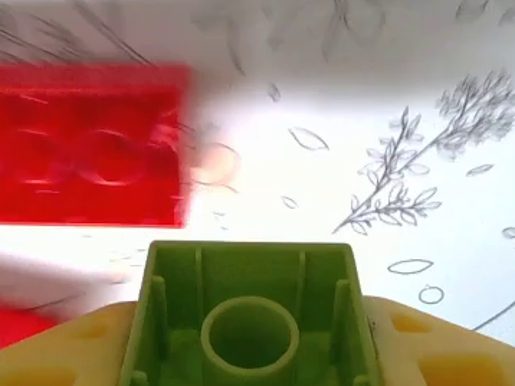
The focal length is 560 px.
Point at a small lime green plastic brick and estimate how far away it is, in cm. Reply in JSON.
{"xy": [212, 347], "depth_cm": 8.2}
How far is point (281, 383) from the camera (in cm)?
7.6
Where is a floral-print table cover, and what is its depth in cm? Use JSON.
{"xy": [455, 95], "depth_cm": 13.1}
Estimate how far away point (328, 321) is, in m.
0.09
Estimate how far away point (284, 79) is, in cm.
13.2
